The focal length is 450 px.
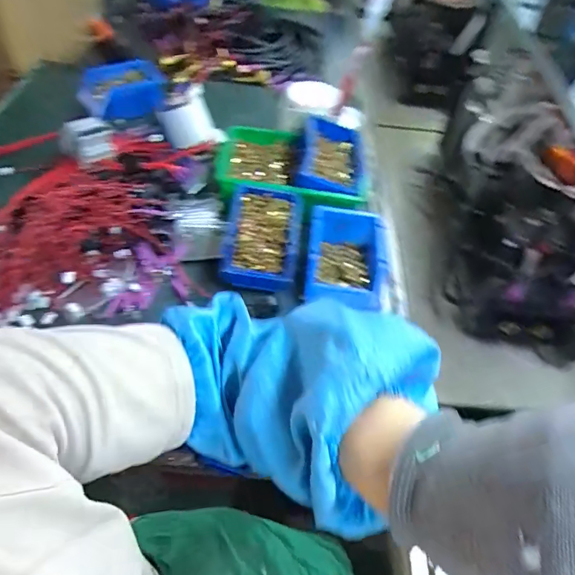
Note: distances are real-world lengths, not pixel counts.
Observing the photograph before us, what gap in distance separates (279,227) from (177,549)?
435 millimetres

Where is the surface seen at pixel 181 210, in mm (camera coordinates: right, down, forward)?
(-174, -127, 731)

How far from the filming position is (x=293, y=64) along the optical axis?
126.2 centimetres

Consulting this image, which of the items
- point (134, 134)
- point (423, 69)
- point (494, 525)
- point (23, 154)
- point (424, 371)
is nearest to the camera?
point (494, 525)

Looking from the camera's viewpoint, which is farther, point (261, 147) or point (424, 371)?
point (261, 147)

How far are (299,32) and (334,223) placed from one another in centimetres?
86.9

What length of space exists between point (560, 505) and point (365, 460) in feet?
0.342

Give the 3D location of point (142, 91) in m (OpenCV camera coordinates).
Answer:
(-0.288, -0.390, 0.884)

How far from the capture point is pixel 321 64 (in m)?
1.258

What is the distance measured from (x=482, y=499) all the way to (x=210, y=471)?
79.2 cm

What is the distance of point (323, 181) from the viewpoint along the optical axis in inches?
29.14

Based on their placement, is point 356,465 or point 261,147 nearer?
point 356,465

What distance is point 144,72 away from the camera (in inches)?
35.17

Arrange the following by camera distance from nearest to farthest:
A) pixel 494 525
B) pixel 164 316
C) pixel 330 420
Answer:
pixel 494 525, pixel 330 420, pixel 164 316

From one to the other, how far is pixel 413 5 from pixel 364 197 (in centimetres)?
87.7

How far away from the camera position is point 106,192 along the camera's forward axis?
698 mm

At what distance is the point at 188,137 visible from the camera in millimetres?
898

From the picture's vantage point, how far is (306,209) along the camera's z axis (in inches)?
27.03

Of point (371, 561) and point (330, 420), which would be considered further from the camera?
point (371, 561)

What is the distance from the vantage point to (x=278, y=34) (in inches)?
49.97

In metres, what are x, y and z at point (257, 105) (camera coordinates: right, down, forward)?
(-0.068, -0.415, 1.015)

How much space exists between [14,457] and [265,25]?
4.287 feet

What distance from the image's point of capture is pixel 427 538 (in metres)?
0.190
